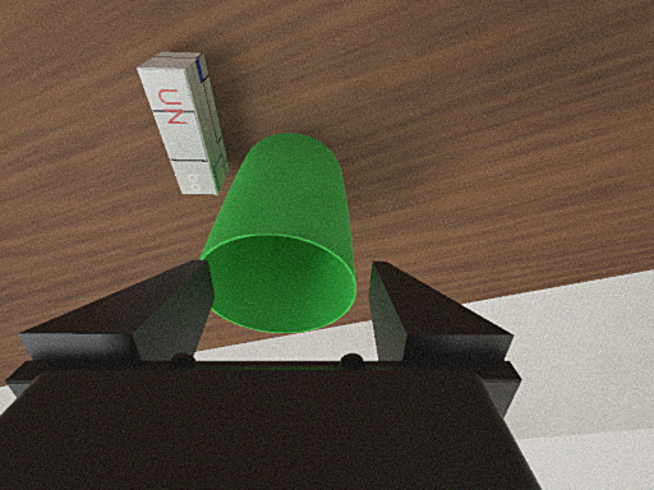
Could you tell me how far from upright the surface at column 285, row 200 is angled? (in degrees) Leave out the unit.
1
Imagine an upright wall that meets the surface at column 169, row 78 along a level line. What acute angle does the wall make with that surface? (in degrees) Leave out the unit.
90
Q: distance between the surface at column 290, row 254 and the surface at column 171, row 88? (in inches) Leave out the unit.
4.9
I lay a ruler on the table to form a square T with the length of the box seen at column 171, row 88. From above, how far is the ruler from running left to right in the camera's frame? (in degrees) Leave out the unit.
2
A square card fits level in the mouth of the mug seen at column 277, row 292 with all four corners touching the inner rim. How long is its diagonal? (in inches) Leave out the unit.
3.1
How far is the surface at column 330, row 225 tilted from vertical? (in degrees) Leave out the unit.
0
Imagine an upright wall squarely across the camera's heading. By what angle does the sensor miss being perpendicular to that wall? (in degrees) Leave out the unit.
44
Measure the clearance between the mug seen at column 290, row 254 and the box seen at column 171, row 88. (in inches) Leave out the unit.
0.3
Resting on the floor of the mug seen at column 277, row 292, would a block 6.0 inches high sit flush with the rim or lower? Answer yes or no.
no
